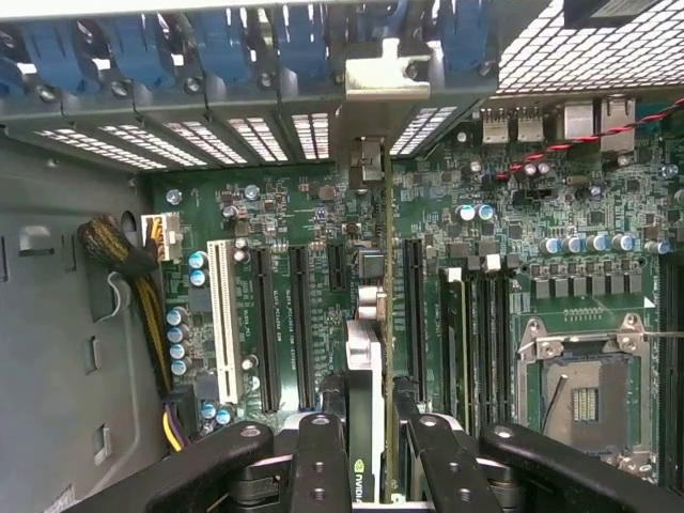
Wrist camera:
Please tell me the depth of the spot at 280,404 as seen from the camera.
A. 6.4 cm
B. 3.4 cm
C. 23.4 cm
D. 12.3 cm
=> C
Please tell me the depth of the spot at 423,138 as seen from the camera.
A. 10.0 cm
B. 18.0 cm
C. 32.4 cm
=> B
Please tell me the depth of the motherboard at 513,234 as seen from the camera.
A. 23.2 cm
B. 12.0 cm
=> A
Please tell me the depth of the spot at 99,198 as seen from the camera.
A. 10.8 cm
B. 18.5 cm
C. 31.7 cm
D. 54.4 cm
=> B
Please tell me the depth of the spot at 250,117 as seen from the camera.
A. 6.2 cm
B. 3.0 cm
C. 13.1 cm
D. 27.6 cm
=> C
